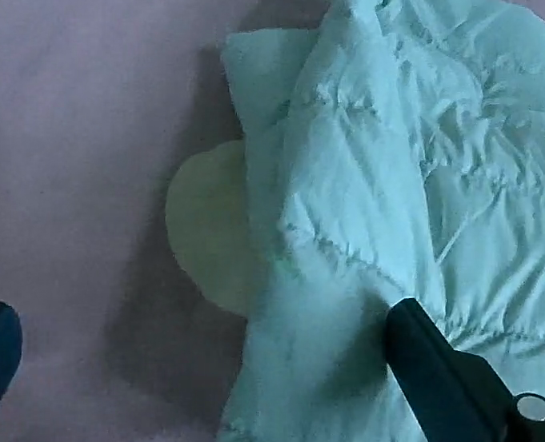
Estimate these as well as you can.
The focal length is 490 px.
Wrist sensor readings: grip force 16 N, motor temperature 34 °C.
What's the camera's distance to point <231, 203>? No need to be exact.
~193 millimetres.
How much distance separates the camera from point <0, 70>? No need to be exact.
~208 millimetres.
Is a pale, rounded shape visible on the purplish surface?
Yes, a pale, rounded shape is visible on the purplish surface.
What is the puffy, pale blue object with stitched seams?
It is a quilted, padded fabric item that resembles a puffer jacket.
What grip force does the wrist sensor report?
The reported grip force is 16 N.
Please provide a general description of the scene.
A pale blue, quilted fabric item lies across the right side of a mauve surface. A pale, rounded shape shows beside its left edge, partly hidden from view. Dark parts of what appears to be a gripper are visible at the left edge and the lower right.
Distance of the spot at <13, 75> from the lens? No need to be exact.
~208 millimetres.
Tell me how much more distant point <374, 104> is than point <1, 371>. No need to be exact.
~71 millimetres.
